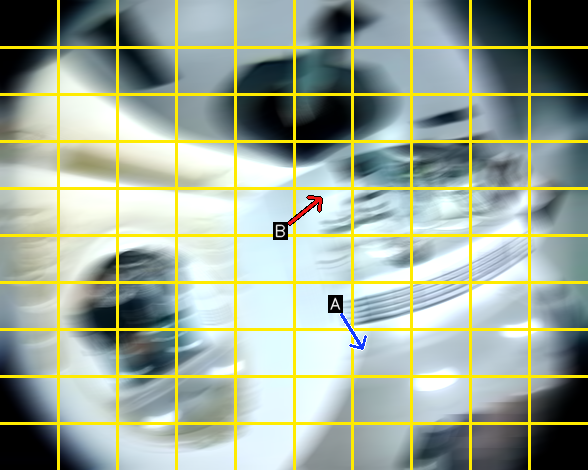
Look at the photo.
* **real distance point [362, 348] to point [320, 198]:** 191 inches.
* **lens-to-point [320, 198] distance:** 45 inches.
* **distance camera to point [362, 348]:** 133 inches.
